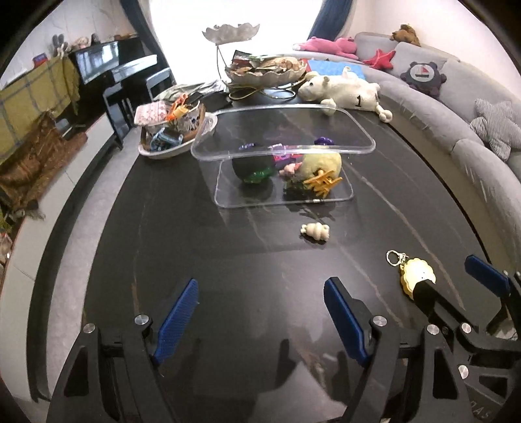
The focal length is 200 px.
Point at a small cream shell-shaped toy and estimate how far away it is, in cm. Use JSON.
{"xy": [315, 231], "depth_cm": 23.6}
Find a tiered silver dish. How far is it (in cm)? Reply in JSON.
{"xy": [263, 71], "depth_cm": 47.2}
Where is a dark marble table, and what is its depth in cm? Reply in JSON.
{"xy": [228, 253], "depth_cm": 24.5}
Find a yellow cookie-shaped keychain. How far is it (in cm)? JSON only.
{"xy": [413, 276], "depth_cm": 18.9}
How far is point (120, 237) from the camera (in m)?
0.273
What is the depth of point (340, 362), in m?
0.158
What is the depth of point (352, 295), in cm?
20.0
